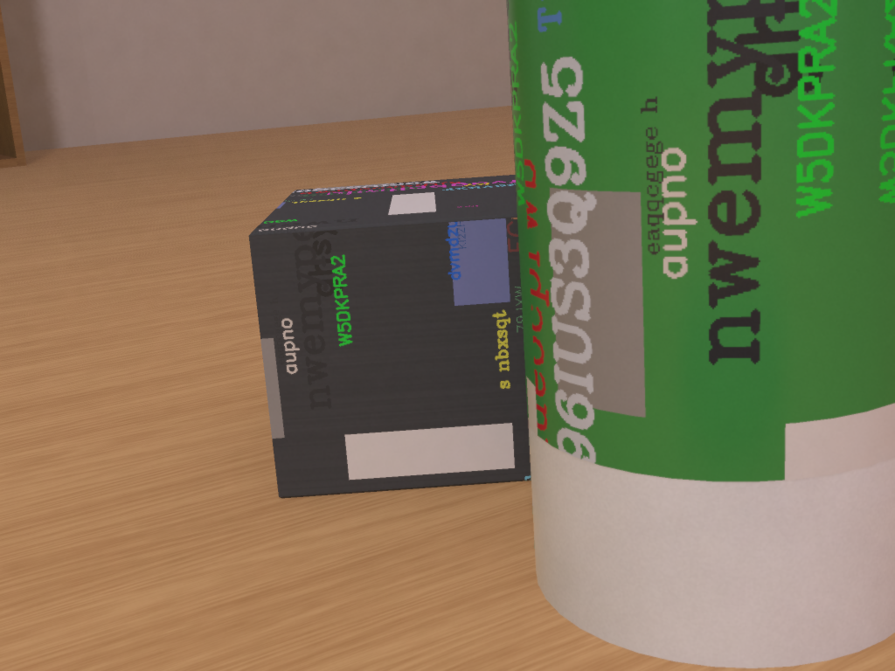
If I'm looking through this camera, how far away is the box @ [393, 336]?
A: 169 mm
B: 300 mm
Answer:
B
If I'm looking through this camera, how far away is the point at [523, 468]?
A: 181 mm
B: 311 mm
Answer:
B
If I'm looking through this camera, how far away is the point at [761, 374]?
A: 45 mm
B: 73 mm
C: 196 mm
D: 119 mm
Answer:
C
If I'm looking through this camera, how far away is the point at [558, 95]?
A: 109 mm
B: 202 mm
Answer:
B
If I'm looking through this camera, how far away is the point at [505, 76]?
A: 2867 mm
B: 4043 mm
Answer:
A
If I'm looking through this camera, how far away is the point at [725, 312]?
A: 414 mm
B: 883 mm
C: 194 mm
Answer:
C
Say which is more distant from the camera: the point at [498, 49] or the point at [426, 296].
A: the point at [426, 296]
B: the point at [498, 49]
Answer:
B
